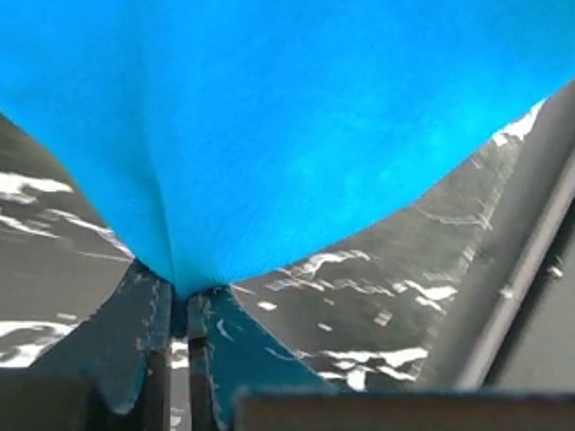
Q: What's the depth of pixel column 41, row 284 in this frame?
A: Approximately 0.270 meters
Q: I want to know how far pixel column 55, row 266 is from the camera.
A: Approximately 0.268 meters
Q: Give me the range from the camera to pixel column 474, row 187.
A: Approximately 0.298 meters
